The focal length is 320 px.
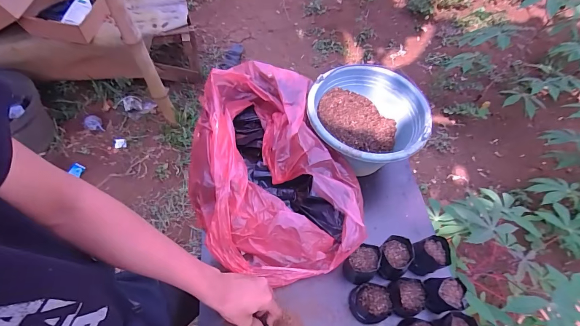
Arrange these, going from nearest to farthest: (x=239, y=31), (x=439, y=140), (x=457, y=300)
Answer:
(x=457, y=300) < (x=439, y=140) < (x=239, y=31)

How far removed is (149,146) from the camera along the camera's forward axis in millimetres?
1619

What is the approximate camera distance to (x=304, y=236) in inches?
23.71

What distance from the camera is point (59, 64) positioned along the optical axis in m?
1.490

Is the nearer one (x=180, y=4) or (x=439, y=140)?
(x=180, y=4)

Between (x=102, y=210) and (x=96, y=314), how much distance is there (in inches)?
4.18

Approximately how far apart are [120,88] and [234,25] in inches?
37.03

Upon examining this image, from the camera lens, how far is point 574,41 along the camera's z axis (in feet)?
6.507

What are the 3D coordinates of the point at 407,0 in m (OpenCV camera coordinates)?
(0.930, -1.282, 2.521)

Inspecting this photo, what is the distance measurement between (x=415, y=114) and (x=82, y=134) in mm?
1577

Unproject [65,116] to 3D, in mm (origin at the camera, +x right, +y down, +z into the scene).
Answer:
(-1122, -235, 1600)

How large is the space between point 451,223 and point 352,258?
63.7 cm

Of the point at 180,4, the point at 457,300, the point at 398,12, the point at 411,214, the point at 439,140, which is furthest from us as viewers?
the point at 398,12

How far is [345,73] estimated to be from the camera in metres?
0.743

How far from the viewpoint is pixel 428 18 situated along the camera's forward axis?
97.78 inches

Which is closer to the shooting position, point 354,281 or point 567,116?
point 354,281

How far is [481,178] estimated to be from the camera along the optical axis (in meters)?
1.692

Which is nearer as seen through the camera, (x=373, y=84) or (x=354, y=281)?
(x=354, y=281)

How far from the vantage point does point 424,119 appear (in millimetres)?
680

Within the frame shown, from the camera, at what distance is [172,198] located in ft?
4.897

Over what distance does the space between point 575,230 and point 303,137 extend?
1.112m

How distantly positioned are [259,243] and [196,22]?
2.061 metres

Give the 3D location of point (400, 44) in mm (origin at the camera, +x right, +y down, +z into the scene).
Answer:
(804, -859, 2320)
